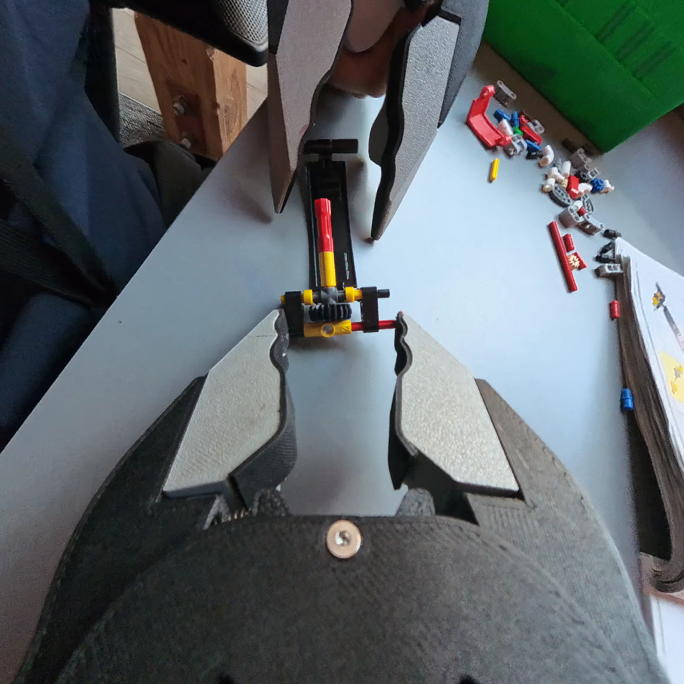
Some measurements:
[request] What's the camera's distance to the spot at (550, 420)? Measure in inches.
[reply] 7.4 inches.
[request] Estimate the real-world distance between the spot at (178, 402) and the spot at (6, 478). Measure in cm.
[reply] 8.8 centimetres.
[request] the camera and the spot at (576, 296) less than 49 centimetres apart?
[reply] Yes.
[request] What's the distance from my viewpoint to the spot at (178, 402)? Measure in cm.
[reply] 8.2 centimetres.
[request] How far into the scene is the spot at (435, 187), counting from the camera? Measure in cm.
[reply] 21.7 centimetres.
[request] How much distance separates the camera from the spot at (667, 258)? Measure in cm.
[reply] 28.6 centimetres.
